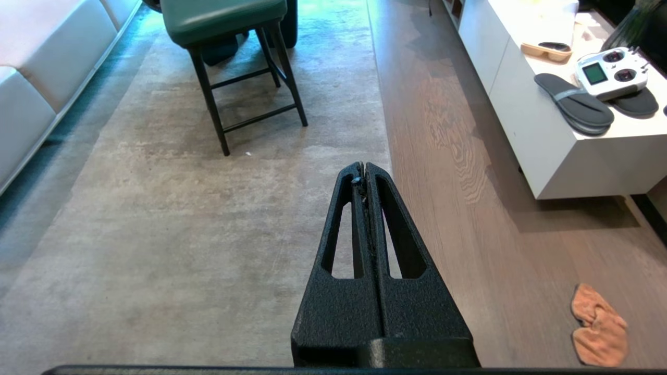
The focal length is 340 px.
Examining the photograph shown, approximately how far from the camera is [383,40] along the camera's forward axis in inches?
81.30

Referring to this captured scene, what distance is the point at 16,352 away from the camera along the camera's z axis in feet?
3.61

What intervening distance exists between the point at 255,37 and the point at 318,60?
0.48m

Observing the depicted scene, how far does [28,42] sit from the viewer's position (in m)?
1.53

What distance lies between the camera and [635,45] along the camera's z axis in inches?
44.02

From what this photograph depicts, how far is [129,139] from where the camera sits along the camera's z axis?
65.47 inches

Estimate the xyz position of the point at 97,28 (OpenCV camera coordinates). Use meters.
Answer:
(-1.305, -0.928, 1.844)

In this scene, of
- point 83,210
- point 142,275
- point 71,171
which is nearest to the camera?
point 142,275

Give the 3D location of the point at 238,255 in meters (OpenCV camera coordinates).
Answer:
(-0.346, 0.231, 1.248)

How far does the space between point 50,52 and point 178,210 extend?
1.03 meters

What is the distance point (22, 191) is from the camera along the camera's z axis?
1.51 meters

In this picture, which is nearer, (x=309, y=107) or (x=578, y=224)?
(x=578, y=224)

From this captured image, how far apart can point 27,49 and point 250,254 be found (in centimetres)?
140.7

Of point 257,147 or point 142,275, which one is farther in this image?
point 257,147

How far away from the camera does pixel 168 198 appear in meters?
1.43

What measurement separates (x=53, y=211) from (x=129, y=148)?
0.41 meters

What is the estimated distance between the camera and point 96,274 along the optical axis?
124.5cm

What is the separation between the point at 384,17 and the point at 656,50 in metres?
1.50

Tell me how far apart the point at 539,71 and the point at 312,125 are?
3.164 ft

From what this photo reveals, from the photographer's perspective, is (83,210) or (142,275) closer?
(142,275)

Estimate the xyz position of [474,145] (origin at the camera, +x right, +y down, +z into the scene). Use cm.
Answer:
(65.6, -22.4, 151.0)

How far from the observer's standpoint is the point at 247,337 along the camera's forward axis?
3.528 ft

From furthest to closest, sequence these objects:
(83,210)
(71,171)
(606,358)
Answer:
(71,171) → (83,210) → (606,358)
